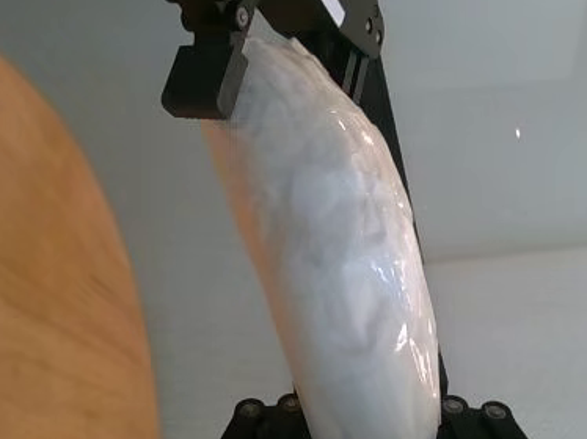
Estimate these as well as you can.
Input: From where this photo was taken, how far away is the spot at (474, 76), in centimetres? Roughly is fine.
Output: Around 102 cm
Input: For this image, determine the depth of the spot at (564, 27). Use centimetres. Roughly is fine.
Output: Around 108 cm
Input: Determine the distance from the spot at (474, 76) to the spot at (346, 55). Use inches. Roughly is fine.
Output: Around 34 in
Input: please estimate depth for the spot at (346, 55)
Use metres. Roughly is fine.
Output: Around 0.22 m
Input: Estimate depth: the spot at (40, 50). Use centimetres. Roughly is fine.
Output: Around 129 cm
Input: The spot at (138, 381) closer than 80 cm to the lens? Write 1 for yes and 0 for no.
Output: 1
